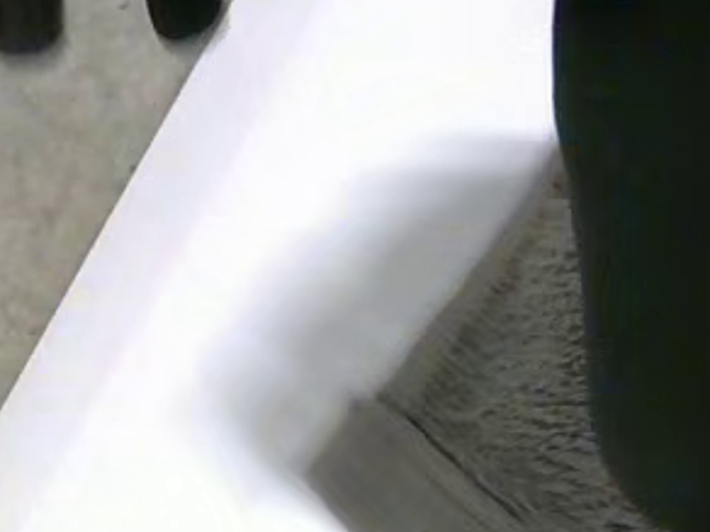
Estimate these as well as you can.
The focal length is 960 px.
Operator: What distance is the spot at pixel x=205, y=69 from the camera at? Roughly is fine.
Robot: 20 inches.
Operator: Figure out whether the spot at pixel x=256, y=142 or the spot at pixel x=295, y=214 is nearer the camera.
Robot: The spot at pixel x=295, y=214.
Operator: depth of the spot at pixel x=100, y=202
Roughly is fine.
Robot: 21 inches.
Operator: Farther one, the spot at pixel x=98, y=326 or the spot at pixel x=139, y=433?
Robot: The spot at pixel x=98, y=326.
Operator: What is the distance between the camera and the spot at pixel x=166, y=100? Roughly is fine.
Robot: 21 inches.
Operator: How distant is the spot at pixel x=98, y=326 from the spot at pixel x=205, y=69? Roughly is fine.
Robot: 6 inches.
Operator: What's the straight distance from the spot at pixel x=100, y=202 over to the spot at pixel x=166, y=100? Roughly is fine.
Robot: 3 inches.
Operator: The spot at pixel x=256, y=142 is how far from the spot at pixel x=139, y=433? Roughly is fine.
Robot: 5 inches.
